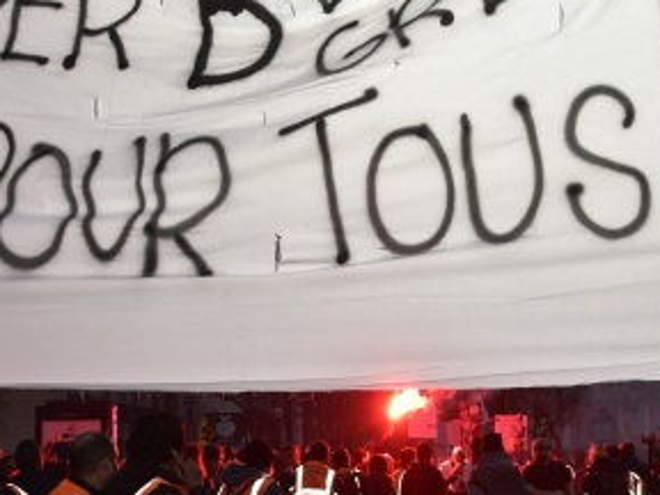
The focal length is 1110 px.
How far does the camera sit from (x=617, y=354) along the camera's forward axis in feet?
9.64

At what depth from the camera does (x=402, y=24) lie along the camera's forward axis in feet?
11.6

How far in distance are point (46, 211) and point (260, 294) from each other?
73cm

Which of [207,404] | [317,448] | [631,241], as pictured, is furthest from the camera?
[207,404]

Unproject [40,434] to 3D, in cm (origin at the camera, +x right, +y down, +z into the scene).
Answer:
(-624, 404, 2419)

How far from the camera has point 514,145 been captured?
3.27 meters

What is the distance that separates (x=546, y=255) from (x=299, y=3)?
1.24 meters

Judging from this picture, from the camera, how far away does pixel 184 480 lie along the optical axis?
5594mm

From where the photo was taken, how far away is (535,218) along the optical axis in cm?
316

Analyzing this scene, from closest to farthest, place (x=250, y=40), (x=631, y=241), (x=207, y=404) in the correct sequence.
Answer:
(x=631, y=241)
(x=250, y=40)
(x=207, y=404)

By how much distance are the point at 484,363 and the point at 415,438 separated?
23.4 meters

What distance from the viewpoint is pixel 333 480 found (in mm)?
11696

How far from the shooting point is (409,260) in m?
3.22

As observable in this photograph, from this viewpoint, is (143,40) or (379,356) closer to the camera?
(379,356)

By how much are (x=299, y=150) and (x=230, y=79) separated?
381 millimetres

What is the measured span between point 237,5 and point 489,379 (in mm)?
1555

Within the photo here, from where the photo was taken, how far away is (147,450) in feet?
14.7

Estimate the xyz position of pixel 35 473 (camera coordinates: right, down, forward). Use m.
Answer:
(-2.11, 1.63, 8.06)

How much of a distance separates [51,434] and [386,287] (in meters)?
22.1

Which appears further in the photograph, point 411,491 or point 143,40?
point 411,491

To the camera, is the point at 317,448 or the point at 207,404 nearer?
the point at 317,448

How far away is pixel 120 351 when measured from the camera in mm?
3223

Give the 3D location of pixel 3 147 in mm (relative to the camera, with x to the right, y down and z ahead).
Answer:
(-1014, -309, 3521)
